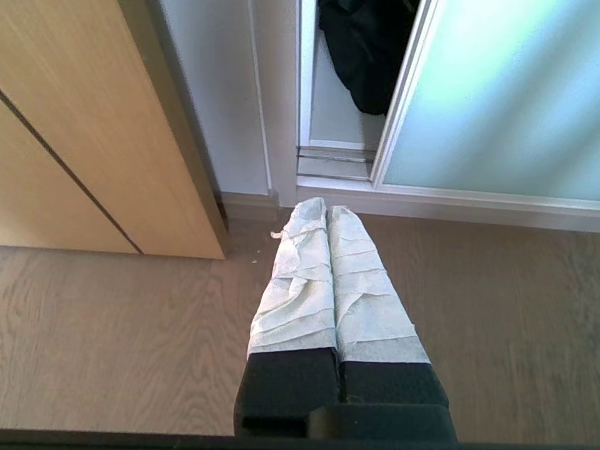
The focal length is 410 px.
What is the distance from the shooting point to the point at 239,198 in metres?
0.748

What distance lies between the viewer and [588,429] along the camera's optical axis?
0.645 meters

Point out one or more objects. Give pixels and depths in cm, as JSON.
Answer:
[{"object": "door", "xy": [539, 94], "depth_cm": 52.8}, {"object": "black cloth", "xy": [367, 50], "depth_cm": 69.4}]

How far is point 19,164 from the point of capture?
48.1 cm

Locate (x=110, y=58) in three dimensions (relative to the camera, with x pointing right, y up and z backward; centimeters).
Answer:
(-15.8, 13.9, -33.1)

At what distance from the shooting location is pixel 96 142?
435mm

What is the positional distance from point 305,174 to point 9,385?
0.629 meters

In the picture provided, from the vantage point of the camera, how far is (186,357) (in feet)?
2.223

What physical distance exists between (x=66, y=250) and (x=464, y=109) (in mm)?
727

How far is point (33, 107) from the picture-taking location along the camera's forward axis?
38.9cm

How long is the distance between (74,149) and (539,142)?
631 millimetres

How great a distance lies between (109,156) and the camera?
0.458 m

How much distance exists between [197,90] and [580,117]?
0.513 m

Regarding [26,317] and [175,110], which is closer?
[175,110]

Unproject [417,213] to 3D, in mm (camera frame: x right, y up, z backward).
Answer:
(227, 22, -800)

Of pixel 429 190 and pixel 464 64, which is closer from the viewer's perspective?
pixel 464 64

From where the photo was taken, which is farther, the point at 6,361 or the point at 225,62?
the point at 6,361

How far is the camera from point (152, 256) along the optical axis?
0.754 m
